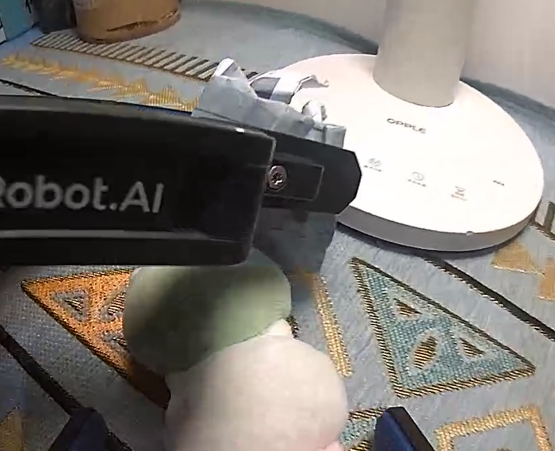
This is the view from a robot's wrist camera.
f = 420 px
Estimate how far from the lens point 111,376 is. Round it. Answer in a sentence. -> The range from the camera to point 111,376 is 0.13m.
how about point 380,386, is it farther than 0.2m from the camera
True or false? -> false
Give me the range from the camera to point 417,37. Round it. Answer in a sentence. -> Relative to the camera, point 417,37 sits at a depth of 0.19m.
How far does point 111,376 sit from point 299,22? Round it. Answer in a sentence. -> The estimated distance from point 111,376 to point 299,22 is 0.30m.
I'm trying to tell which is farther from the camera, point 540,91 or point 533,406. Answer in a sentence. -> In this photo, of point 540,91 and point 533,406, the more distant one is point 540,91.
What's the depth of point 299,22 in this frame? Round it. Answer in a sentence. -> In camera coordinates, point 299,22 has a depth of 0.31m.
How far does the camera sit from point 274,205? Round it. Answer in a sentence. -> The depth of point 274,205 is 0.10m.
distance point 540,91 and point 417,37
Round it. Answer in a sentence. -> The segment joining point 540,91 and point 417,37 has a length of 0.11m.
